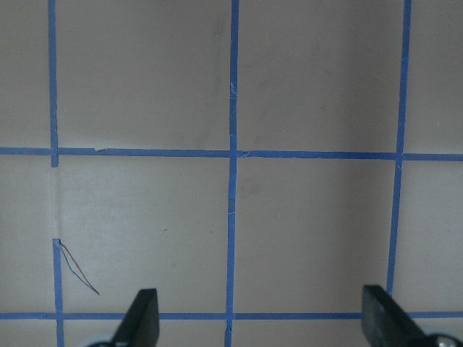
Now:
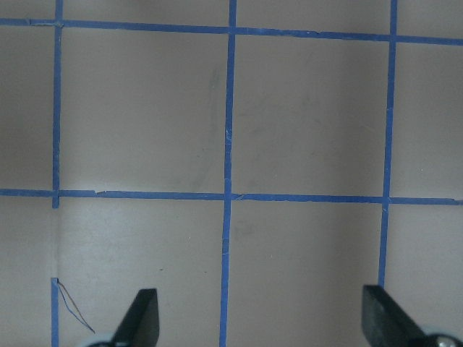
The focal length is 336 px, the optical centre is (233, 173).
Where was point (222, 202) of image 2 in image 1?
[227, 159]
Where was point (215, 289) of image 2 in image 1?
[221, 250]
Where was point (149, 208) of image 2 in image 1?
[151, 166]
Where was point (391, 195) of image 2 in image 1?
[404, 151]
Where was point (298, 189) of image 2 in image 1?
[307, 146]
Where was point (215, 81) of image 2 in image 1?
[218, 30]
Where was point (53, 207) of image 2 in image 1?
[53, 165]
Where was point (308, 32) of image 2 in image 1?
out of view
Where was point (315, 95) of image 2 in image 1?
[325, 44]
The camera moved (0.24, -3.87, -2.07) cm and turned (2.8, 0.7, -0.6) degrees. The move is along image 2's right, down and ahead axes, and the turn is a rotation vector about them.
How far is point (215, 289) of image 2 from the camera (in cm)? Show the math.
Same point in image 1: (221, 250)
Lens distortion: small
Corrected for the turn = (221, 250) rotated by (-2.8, -0.7, 0.6) degrees = (216, 267)
Parallax in y = 267 − 289 = -22 px
Pixels from centre = 267 − 173 = 94 px
Depth = (focal length × move down − pixels from centre × move ahead) / parallax = (336 × (-3.87) − 94 × (-2.07)) / (-22) = (-1300.32 − (-194.58)) / (-22) = -1105.74 / (-22) = 50.3 cm
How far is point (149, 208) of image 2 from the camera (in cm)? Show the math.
Same point in image 1: (151, 166)
Lens distortion: small
Corrected for the turn = (151, 166) rotated by (-2.8, -0.7, 0.6) degrees = (147, 182)
Parallax in y = 182 − 208 = -26 px
Pixels from centre = 182 − 173 = 9 px
Depth = (focal length × move down − pixels from centre × move ahead) / parallax = (336 × (-3.87) − 9 × (-2.07)) / (-26) = (-1300.32 − (-18.63)) / (-26) = -1281.69 / (-26) = 49.3 cm
